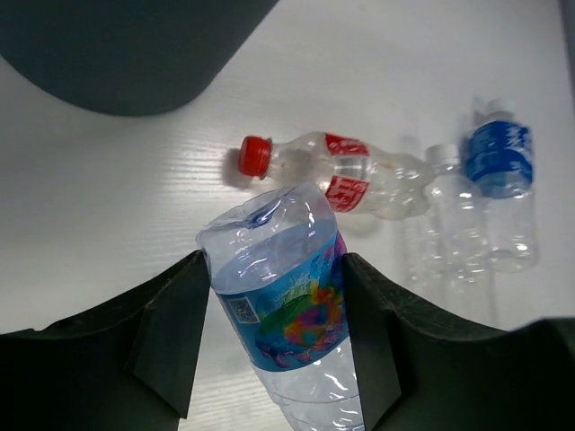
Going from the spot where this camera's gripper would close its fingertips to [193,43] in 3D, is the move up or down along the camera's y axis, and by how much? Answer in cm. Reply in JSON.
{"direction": "up", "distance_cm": 9.7}

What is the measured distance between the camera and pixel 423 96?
1.301 feet

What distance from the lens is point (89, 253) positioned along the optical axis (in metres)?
0.22

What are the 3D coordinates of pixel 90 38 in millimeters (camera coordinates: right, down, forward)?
(-83, -76, 144)

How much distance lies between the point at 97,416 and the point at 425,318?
0.07 meters

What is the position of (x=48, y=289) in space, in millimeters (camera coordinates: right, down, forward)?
(-142, 41, 205)

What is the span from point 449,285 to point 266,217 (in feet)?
1.01

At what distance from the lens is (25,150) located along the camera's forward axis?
207mm

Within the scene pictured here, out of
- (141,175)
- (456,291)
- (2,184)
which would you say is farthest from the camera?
(456,291)

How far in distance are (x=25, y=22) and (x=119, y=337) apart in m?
0.15

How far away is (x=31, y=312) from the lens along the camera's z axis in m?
0.20

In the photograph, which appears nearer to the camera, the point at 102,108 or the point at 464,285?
the point at 102,108

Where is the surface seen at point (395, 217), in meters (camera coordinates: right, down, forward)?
(0.089, -0.002, 0.295)

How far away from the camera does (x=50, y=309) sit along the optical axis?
20.4cm

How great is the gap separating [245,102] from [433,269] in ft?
0.82

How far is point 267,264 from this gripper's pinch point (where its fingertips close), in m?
0.02

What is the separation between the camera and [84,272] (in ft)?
0.70

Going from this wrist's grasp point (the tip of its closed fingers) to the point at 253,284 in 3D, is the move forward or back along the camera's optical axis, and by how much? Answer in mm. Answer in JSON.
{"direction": "back", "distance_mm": 27}

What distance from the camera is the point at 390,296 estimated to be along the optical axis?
9.4 centimetres

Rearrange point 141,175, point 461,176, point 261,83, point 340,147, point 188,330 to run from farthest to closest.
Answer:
point 461,176 > point 261,83 > point 340,147 > point 141,175 > point 188,330

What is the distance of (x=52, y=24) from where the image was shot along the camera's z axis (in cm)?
13.9

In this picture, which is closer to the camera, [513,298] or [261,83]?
[261,83]

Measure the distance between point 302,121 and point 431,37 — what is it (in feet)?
0.77

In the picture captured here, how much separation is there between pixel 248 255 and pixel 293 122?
20.2 cm

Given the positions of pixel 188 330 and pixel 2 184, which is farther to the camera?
pixel 2 184

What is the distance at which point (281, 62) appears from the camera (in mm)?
308

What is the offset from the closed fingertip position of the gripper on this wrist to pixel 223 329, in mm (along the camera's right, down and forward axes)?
(-42, 63, 104)
